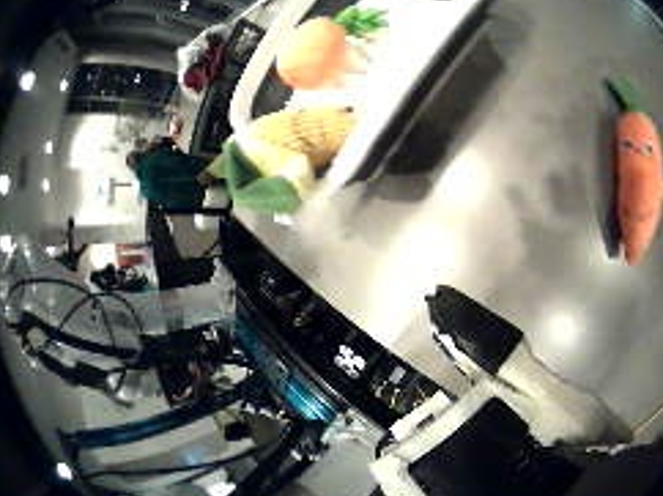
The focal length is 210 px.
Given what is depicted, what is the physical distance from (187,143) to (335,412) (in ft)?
5.269

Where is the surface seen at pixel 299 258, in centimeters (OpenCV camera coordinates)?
(-6.1, 2.1, 39.7)

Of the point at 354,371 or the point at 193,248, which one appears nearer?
the point at 354,371

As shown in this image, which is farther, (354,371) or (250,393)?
(250,393)

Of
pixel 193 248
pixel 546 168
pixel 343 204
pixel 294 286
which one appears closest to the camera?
pixel 546 168

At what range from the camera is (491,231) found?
185 mm

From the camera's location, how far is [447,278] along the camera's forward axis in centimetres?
22.3

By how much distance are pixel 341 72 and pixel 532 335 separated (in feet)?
1.353

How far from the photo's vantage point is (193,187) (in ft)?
5.711

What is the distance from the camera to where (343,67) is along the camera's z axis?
0.218 metres

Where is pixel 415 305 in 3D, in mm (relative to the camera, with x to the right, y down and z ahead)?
(109, 78, 253)

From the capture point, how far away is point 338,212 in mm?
326

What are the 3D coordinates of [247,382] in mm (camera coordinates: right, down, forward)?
(-299, 457, 618)

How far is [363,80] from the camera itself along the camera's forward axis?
0.244 metres

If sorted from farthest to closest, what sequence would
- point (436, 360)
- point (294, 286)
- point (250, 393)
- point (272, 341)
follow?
point (250, 393) → point (294, 286) → point (272, 341) → point (436, 360)

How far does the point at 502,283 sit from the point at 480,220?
7.7 cm

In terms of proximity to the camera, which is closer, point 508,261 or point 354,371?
point 508,261

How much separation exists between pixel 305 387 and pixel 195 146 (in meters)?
1.460

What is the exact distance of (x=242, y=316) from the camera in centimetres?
45.9

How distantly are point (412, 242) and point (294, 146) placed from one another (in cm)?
17.9

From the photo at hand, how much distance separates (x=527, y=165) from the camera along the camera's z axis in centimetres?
14.9

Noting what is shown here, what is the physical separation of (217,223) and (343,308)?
2.072 metres

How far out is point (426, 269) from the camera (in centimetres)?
24.1
